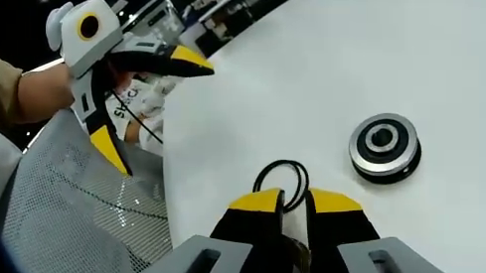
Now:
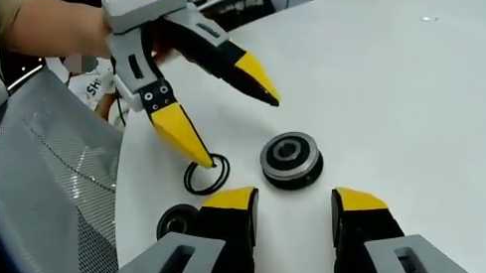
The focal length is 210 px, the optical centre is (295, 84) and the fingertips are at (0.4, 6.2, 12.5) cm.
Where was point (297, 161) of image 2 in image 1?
[397, 151]
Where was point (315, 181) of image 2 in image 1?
[413, 172]
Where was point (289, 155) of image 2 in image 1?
[386, 144]
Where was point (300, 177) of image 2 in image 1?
[400, 169]
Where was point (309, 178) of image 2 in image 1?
[407, 170]
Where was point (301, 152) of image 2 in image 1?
[399, 140]
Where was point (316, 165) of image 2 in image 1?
[416, 154]
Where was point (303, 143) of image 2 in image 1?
[400, 128]
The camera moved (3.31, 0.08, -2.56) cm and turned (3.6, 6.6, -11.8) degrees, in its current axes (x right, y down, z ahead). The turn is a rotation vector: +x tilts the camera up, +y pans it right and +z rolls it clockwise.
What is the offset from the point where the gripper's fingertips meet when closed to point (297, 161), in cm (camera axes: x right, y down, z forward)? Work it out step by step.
Match in image 1: (397, 151)
Lens distortion: too large to triangulate
Depth ≈ 13.3 cm
Right of the camera ≈ 0.2 cm
Down from the camera ≈ 5.1 cm
Offset = (right, down, depth) − fingertips = (0.2, 5.1, 13.3) − (0.4, 6.2, 12.5) = (-0.2, -1.1, 0.8) cm
Between the fingers? maybe
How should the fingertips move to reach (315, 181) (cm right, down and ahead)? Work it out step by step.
Match in image 1: (413, 172)
Lens distortion: too large to triangulate
Depth ≈ 13.7 cm
Right of the camera ≈ 1.4 cm
Down from the camera ≈ 6.9 cm
Offset = (right, down, depth) − fingertips = (1.4, 6.9, 13.7) − (0.4, 6.2, 12.5) = (1.0, 0.7, 1.2) cm
Between the fingers? maybe
